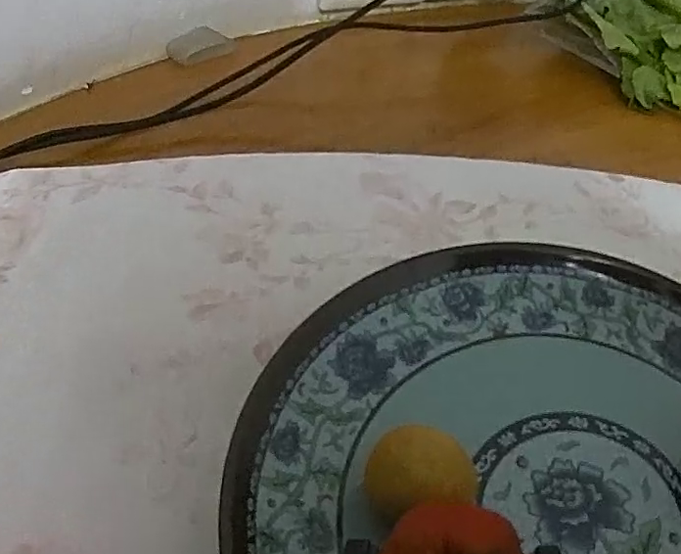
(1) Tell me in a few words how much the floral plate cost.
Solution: Can't tell from the photo.
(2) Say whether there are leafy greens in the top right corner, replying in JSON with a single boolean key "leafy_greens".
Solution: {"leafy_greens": true}
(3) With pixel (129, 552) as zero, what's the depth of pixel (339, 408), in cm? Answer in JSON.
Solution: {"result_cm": 2.1}
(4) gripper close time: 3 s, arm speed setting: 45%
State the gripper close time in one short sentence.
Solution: The gripper close time is 3 s.
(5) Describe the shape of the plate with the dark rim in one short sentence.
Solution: The plate is round.
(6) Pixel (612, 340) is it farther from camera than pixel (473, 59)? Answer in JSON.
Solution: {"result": false}
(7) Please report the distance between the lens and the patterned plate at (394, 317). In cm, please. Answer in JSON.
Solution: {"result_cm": 16.8}
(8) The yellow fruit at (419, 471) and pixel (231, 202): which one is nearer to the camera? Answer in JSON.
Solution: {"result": "yellow fruit at (419, 471)"}
